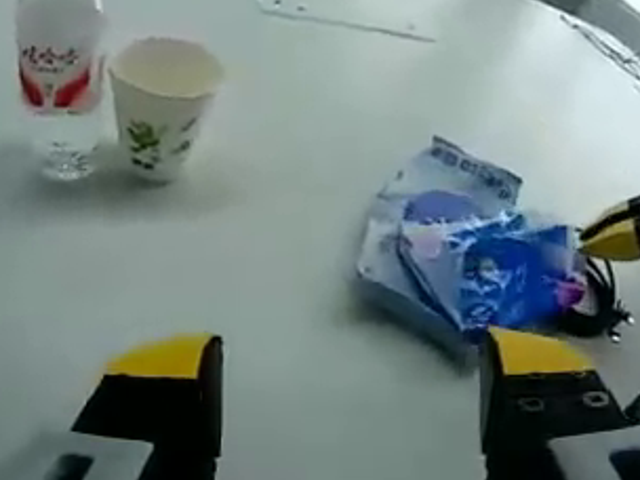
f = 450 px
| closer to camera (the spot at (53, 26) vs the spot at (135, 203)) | The spot at (53, 26). |
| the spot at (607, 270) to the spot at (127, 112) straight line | 42.9 centimetres. |
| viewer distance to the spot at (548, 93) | 67.5 centimetres. |
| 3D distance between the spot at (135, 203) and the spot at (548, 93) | 69.6 centimetres. |
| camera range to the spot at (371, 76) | 48.6 centimetres. |
